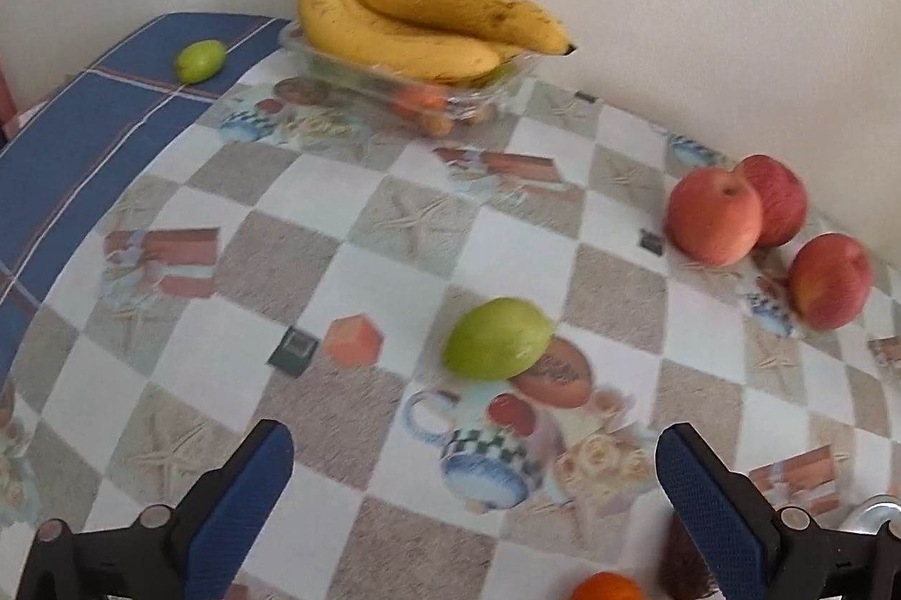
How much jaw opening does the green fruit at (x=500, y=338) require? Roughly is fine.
roughly 2 inches
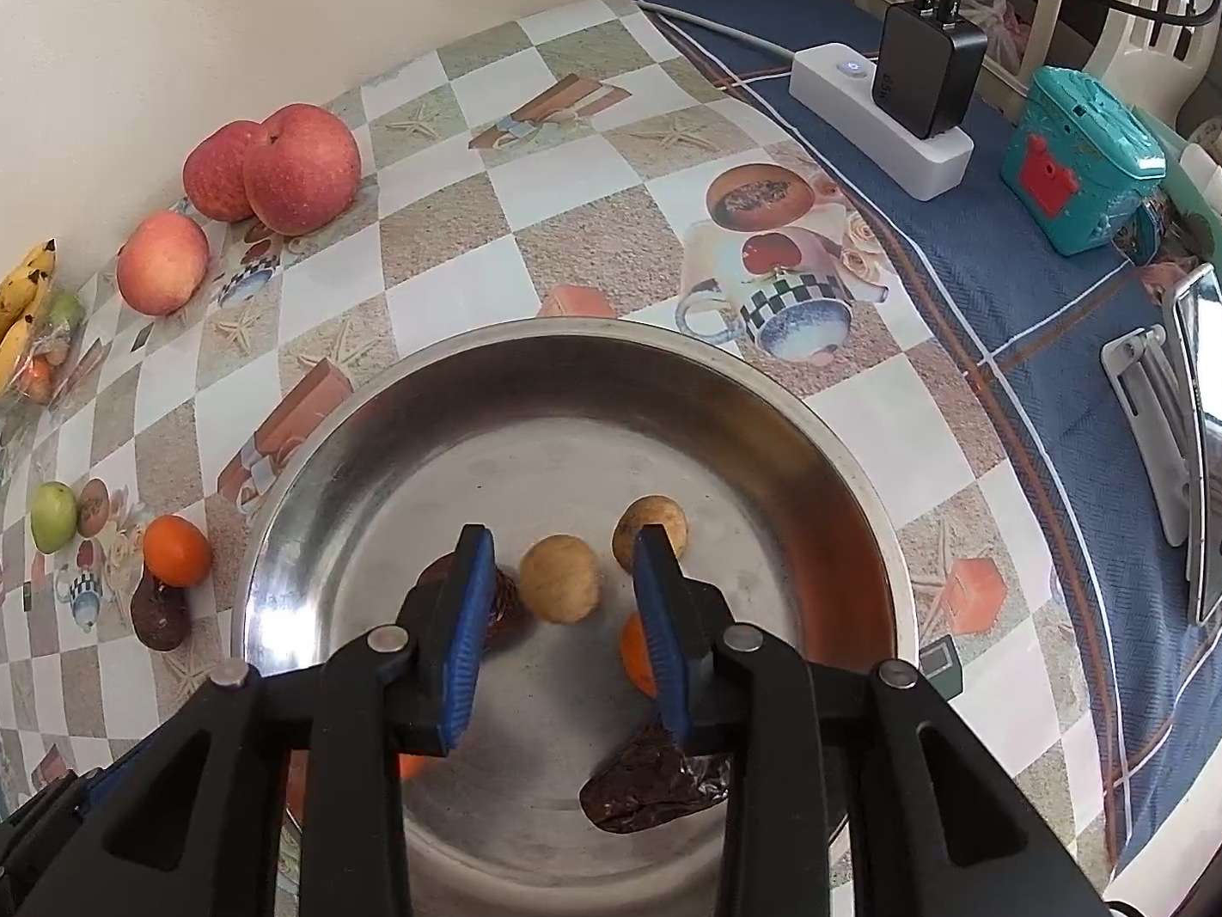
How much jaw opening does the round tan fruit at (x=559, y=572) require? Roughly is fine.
roughly 1 inch
